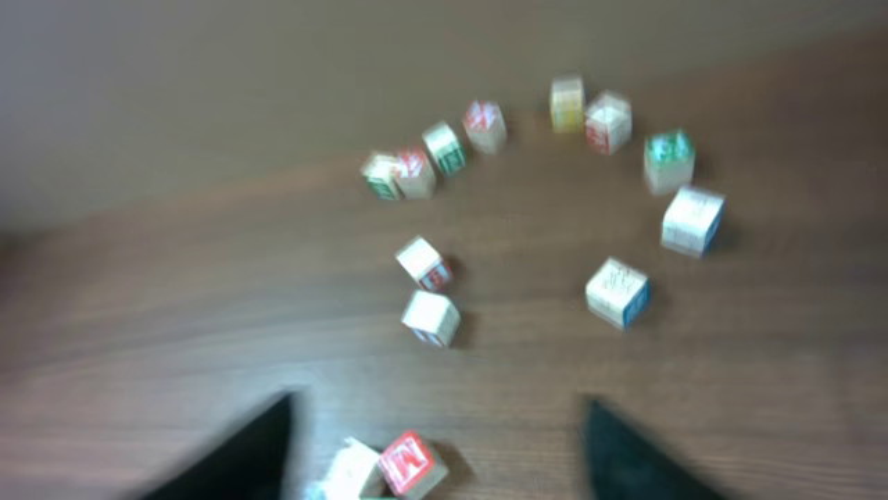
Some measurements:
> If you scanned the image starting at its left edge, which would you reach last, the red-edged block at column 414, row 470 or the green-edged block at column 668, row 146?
The green-edged block
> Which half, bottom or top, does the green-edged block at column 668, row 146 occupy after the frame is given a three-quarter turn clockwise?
Top
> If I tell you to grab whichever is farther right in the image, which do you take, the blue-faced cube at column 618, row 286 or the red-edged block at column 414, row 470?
The blue-faced cube
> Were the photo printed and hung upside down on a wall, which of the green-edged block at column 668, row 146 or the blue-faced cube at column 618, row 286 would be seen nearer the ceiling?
The blue-faced cube
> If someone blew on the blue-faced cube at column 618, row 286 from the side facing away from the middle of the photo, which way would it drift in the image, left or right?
Left
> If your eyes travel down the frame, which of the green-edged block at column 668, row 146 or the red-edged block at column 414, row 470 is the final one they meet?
The red-edged block
